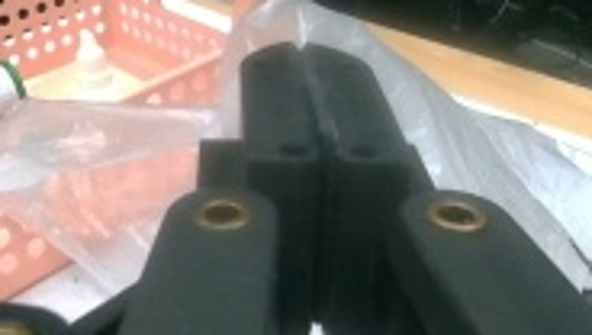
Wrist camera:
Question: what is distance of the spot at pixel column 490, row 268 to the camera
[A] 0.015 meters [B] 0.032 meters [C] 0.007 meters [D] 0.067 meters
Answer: [D]

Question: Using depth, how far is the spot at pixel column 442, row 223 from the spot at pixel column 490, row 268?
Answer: 0.008 meters

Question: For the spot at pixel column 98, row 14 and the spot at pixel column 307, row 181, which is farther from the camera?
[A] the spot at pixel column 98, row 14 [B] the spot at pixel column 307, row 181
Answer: [A]

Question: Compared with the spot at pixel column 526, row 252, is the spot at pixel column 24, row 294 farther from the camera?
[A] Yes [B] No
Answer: [A]

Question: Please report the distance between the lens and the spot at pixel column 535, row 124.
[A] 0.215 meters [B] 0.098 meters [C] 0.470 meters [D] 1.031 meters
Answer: [C]

